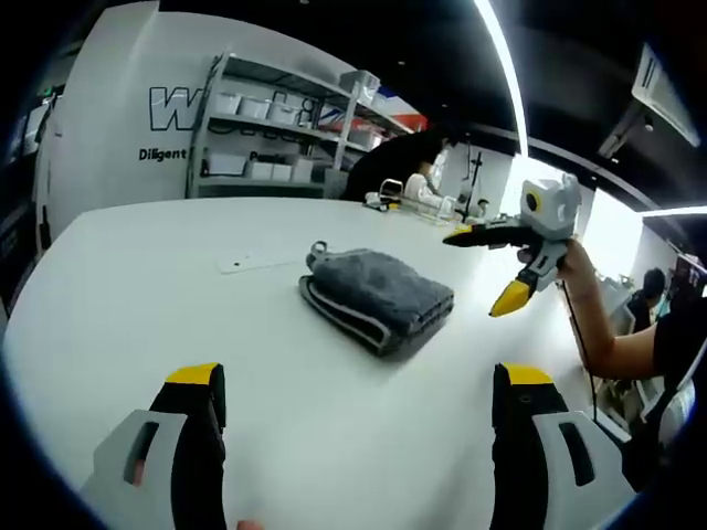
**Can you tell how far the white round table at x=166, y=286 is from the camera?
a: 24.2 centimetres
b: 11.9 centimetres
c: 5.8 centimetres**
a: 24.2 centimetres

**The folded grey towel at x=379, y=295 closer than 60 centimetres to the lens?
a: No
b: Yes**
b: Yes

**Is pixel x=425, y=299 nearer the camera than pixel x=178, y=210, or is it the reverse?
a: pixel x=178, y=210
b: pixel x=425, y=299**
b: pixel x=425, y=299

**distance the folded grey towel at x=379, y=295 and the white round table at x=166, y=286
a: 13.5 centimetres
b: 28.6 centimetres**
b: 28.6 centimetres

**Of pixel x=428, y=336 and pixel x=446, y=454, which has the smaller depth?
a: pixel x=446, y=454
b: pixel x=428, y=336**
a: pixel x=446, y=454

